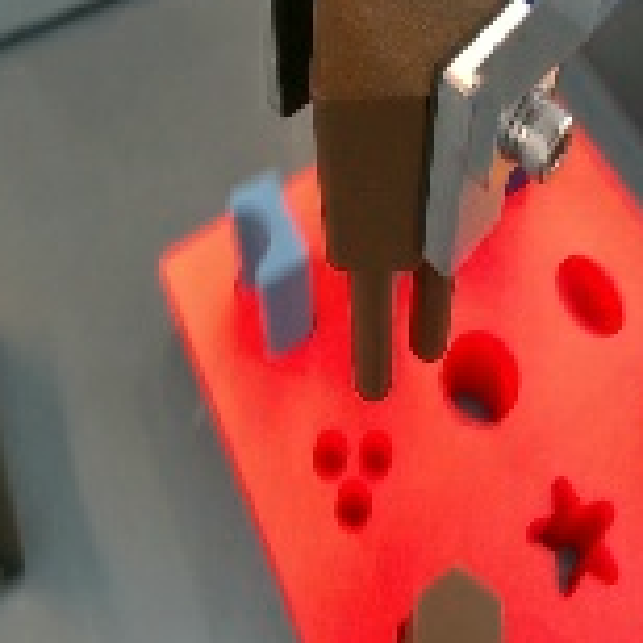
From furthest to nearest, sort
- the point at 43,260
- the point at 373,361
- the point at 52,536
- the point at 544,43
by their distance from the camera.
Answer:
the point at 43,260 > the point at 52,536 > the point at 373,361 > the point at 544,43

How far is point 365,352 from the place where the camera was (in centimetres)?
17.7

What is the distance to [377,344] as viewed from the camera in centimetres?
17.4

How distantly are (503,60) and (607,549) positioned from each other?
216 millimetres

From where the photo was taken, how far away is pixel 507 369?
314mm

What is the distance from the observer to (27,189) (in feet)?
1.36

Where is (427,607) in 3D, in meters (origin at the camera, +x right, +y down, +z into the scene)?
(0.035, 0.071, 0.217)

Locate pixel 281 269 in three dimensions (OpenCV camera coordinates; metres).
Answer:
(-0.016, -0.016, 0.270)

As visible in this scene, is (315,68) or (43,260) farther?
(43,260)

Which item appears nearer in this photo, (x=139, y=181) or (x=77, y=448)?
(x=77, y=448)

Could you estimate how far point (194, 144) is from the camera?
1.396 feet

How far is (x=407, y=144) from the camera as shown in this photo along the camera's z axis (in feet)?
0.39

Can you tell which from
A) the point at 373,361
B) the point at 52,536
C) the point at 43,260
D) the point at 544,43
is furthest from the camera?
the point at 43,260

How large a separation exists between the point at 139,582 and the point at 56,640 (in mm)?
41

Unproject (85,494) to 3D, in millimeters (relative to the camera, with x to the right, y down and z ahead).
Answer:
(-120, 66, 340)

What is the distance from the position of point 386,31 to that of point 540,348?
0.709 feet

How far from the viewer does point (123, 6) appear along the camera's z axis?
0.48 m

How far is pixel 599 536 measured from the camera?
0.28 meters

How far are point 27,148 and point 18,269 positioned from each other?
0.07 metres

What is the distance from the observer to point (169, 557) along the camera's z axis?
0.33 m

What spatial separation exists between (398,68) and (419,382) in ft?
0.65

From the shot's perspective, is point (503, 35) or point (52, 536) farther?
point (52, 536)

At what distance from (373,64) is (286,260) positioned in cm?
15.8
